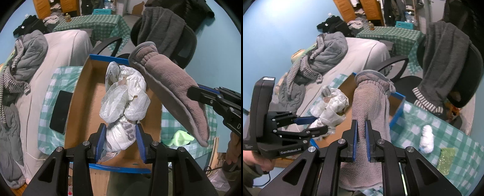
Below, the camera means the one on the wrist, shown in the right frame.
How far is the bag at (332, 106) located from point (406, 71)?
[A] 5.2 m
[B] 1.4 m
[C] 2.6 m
[B]
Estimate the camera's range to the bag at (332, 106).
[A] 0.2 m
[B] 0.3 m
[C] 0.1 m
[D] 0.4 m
[A]
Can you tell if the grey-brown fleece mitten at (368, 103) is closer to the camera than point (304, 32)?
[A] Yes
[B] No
[A]
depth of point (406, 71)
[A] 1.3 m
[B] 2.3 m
[A]
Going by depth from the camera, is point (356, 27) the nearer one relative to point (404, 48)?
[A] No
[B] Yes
[A]
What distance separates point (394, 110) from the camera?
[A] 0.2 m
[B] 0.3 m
[B]
